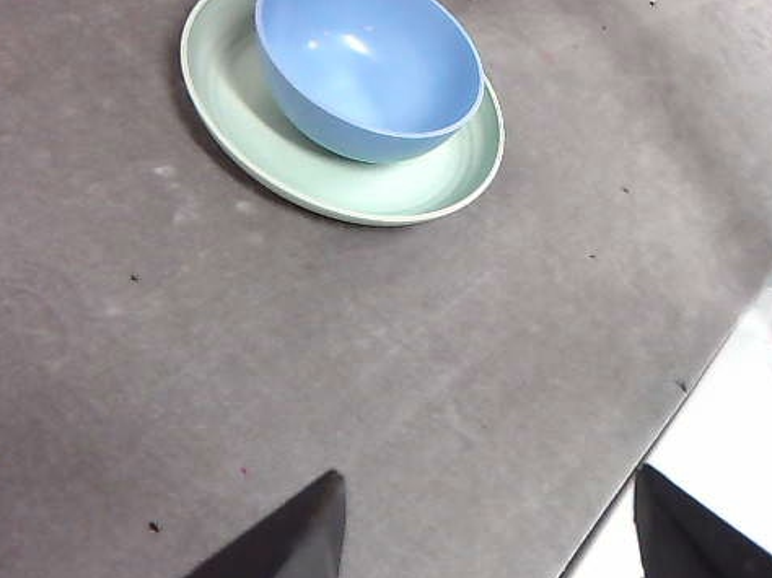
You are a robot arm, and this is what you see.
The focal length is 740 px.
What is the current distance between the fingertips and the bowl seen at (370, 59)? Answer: Roughly 42.9 cm
